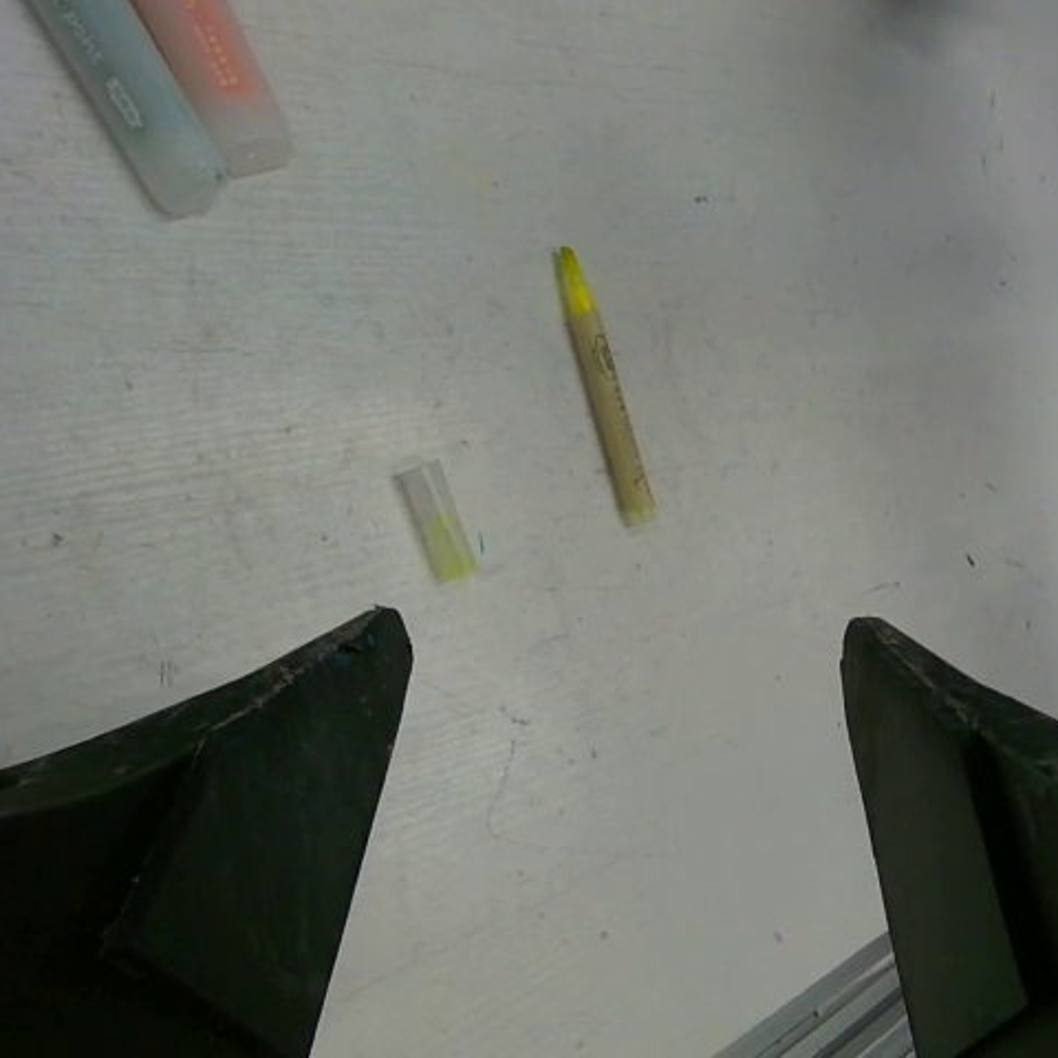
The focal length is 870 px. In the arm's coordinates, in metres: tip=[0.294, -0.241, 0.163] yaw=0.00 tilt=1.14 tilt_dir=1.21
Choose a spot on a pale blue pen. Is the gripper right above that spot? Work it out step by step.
Pale blue pen: pixel (102, 38)
Where the gripper would land: (342, 641)
Offset right in the picture ≈ -0.078 m
Offset up in the picture ≈ 0.160 m
Picture right, in the arm's axes = (cos(yaw), sin(yaw)) = (cos(0.00), sin(0.00)) = (1.000, 0.000)
Picture up, in the arm's axes = (-sin(yaw), cos(yaw)) = (0.000, 1.000)
Move = offset right · picture right + offset up · picture up = -0.078 · (1.000, 0.000) + 0.160 · (0.000, 1.000) = (-0.078, 0.160) m
Target = tip + move = (0.294, -0.241) + (-0.078, 0.160) = (0.216, -0.081) m
Distance to move = √((-0.078)² + 0.160²) = 0.178 m
Lined up (within 0.02 m)? 0.178 ≥ 0.02, so no
